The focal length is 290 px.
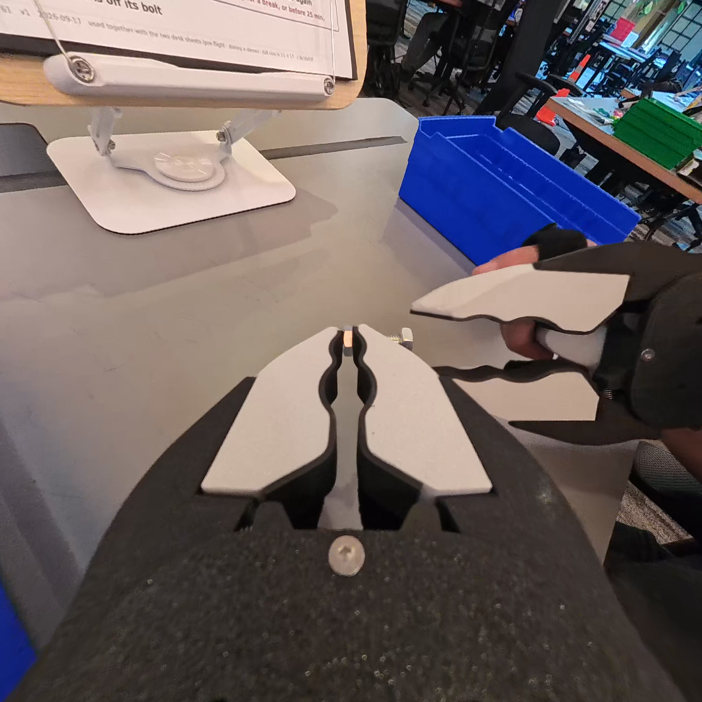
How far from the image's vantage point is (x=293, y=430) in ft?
0.250

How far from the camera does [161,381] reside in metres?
0.221

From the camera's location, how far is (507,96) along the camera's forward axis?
1.664 meters

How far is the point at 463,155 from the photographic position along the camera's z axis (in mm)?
360

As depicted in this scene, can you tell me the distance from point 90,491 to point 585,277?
0.946 ft

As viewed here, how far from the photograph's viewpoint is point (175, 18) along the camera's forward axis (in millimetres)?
200

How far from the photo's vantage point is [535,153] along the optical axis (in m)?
0.469

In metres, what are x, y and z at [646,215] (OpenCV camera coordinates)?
(2.515, -1.151, 2.502)

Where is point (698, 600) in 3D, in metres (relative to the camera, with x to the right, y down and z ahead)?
(0.265, 0.190, 0.225)

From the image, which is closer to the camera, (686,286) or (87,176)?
(686,286)

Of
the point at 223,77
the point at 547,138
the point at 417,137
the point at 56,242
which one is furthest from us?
the point at 547,138

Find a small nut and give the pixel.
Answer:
[347, 339]

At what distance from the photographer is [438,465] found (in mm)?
68

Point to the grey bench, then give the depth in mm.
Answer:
(190, 304), 263 mm

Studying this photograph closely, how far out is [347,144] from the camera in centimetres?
51.9

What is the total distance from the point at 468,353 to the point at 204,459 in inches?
12.07

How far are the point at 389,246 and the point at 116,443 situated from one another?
349 mm

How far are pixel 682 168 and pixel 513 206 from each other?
149.2 centimetres

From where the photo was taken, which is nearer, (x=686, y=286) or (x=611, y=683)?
(x=611, y=683)
